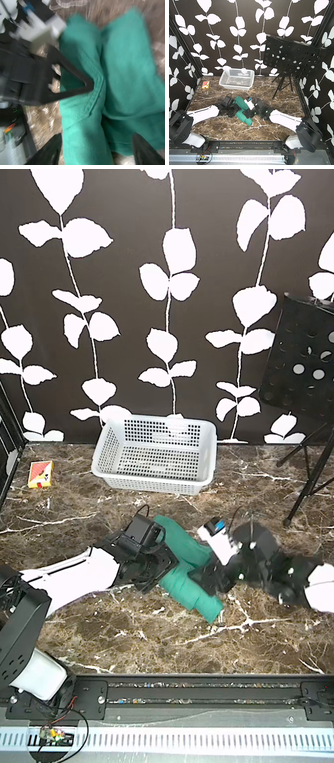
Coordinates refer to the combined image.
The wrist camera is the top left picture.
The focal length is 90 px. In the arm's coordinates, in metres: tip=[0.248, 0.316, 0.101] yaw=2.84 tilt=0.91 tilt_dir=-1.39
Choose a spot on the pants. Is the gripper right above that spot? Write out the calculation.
Pants: at (129, 71)
Going straight down, the gripper lands at: (120, 128)
Offset right in the picture: about 0.029 m
Offset up in the picture: about 0.088 m
Picture right, in the arm's axes = (cos(yaw), sin(yaw)) = (cos(2.84), sin(2.84)) = (-0.955, 0.297)
Picture up, in the arm's axes = (-sin(yaw), cos(yaw)) = (-0.297, -0.955)
Move = offset right * picture right + offset up * picture up = 0.029 * (-0.955, 0.297) + 0.088 * (-0.297, -0.955) = (-0.054, -0.075) m
Target = tip + move = (0.248, 0.316) + (-0.054, -0.075) = (0.194, 0.241) m
Distance to move = sqrt((-0.054)^2 + (-0.075)^2) = 0.092 m
Lined up (within 0.02 m)? 0.092 >= 0.02, so no
